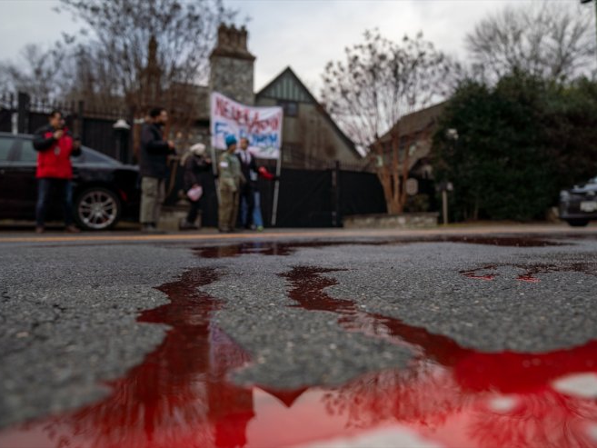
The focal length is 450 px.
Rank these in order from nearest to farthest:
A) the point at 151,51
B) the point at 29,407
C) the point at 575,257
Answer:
the point at 29,407 < the point at 575,257 < the point at 151,51

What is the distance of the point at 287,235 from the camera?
6.46m

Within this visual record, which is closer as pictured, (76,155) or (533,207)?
(76,155)

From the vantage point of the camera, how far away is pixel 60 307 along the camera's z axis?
4.62ft

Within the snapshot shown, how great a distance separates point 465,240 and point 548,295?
3736mm

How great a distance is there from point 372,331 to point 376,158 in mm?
13225

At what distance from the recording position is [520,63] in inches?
964

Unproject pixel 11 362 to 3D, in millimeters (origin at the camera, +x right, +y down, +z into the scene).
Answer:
(-546, 263, 872)

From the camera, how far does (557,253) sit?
10.8 feet

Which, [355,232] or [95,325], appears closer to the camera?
[95,325]

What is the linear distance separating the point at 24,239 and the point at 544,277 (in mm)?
5231

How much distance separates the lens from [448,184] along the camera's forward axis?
12.0 metres

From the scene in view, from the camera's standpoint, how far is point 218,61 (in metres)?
18.8

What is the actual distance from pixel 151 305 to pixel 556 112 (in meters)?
15.0

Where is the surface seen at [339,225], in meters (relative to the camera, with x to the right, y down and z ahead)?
(1.19, 0.05, 13.10)

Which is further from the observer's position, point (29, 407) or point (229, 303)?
point (229, 303)

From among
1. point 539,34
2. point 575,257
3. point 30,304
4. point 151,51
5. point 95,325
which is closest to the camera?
point 95,325

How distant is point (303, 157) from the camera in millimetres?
13462

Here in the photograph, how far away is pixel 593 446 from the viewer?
61 centimetres

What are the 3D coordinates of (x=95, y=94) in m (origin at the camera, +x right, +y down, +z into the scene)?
(-6.79, -4.36, 15.31)

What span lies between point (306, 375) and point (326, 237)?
209 inches

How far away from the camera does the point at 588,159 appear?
13.5 m

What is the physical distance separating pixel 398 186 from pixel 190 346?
13493 mm
